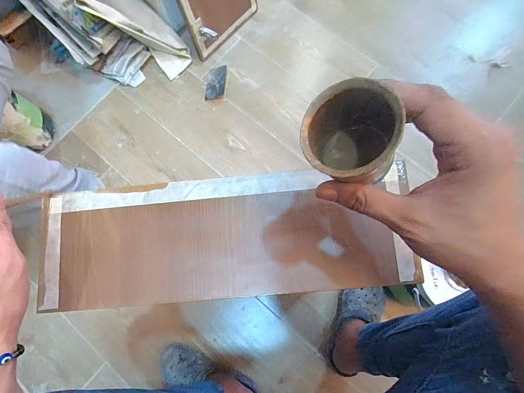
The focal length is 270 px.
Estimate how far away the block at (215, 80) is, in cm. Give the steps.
Endpoints: (218, 66), (214, 100)
Physical size: about 11.0 cm
Size in the image = sqrt((218 - 214)^2 + (100 - 66)^2) = 34 px
Depth = focal length * physical size / size in the image = 270 * 11.0 / 34 = 87.4 cm
